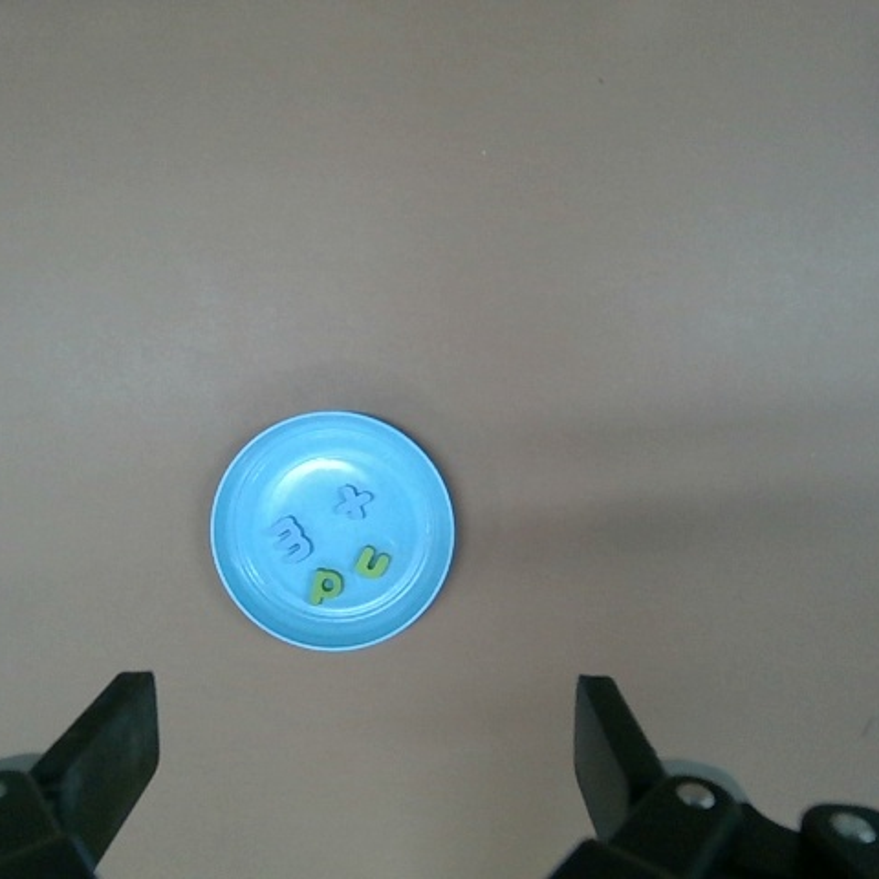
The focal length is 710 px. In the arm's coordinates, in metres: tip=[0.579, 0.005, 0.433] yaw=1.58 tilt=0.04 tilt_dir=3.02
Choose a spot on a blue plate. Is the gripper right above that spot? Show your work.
Blue plate: pixel (334, 511)
Spot straight below the gripper: (397, 495)
Gap right in the image ≈ -0.053 m
Gap up in the image ≈ -0.013 m
Image right, in the arm's axes = (cos(yaw), sin(yaw)) = (cos(1.58), sin(1.58)) = (-0.009, 1.000)
Image up, in the arm's axes = (-sin(yaw), cos(yaw)) = (-1.000, -0.009)
Move = gap right × image right + gap up × image up = -0.053 × (-0.009, 1.000) + (-0.013) × (-1.000, -0.009) = (0.013, -0.053) m
Target = tip + move = (0.579, 0.005) + (0.013, -0.053) = (0.592, -0.048) m
Distance to move = √(0.013² + (-0.053)²) = 0.055 m
Lined up (within 0.02 m)? 0.055 ≥ 0.02, so no
